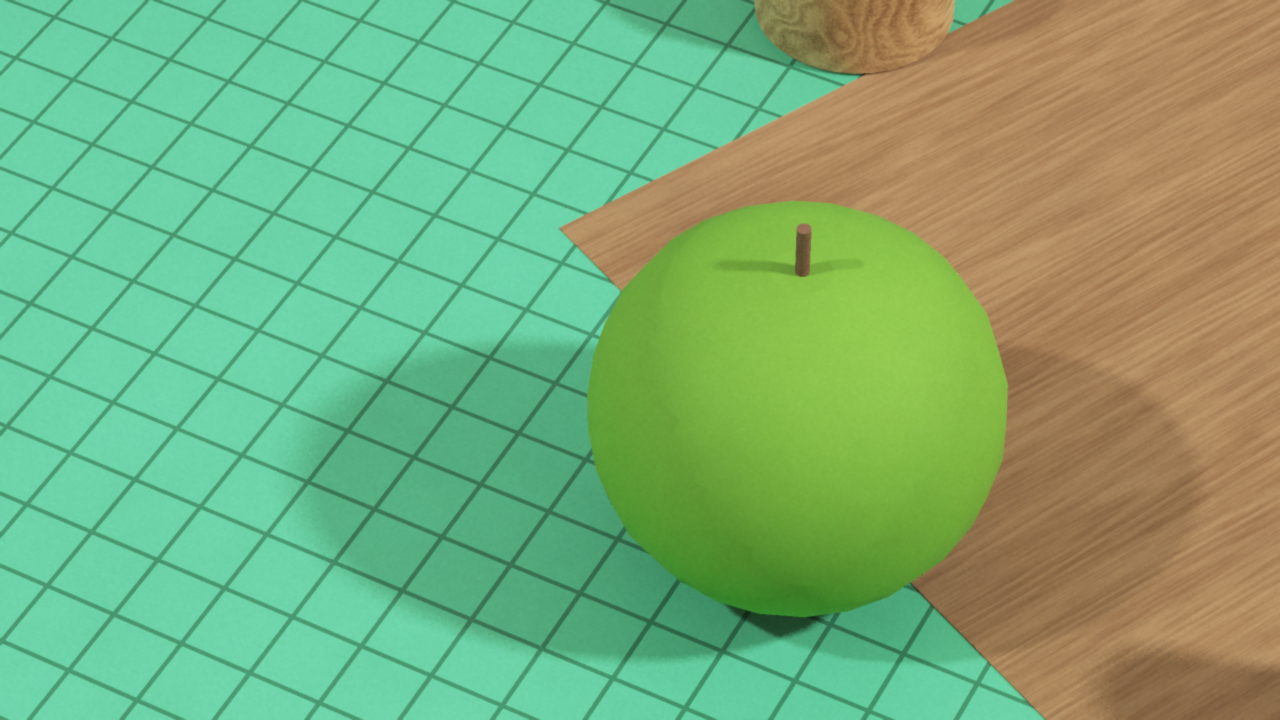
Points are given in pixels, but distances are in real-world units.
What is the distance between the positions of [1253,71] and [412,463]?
197 millimetres

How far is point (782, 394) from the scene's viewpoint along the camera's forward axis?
59.1 centimetres

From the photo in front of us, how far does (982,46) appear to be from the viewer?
740 mm

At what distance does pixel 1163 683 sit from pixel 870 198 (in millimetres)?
129

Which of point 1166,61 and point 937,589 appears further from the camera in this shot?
point 1166,61

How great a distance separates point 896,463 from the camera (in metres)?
0.595

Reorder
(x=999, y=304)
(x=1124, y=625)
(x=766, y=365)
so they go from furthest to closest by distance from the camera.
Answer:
(x=999, y=304), (x=1124, y=625), (x=766, y=365)

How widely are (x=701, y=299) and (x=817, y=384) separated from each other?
0.026 m

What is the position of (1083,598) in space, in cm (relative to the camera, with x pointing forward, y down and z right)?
(64.1, 4.2, 7.9)

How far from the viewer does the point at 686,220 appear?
70.6 cm

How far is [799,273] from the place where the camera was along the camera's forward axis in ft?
1.972

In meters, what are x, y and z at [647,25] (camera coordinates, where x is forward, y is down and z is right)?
(0.746, -0.069, 0.002)

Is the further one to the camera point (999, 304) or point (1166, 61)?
point (1166, 61)

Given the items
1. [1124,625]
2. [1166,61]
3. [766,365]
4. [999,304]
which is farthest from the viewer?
[1166,61]

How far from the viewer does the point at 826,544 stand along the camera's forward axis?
1.963 feet

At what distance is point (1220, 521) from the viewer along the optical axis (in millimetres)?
653

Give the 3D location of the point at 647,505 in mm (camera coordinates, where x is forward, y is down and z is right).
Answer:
(607, 24, 1)

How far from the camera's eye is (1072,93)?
731 millimetres

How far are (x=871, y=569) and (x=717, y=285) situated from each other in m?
0.054

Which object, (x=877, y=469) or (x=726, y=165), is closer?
(x=877, y=469)

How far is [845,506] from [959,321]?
3.9 cm

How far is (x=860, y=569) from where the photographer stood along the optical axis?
0.604 meters
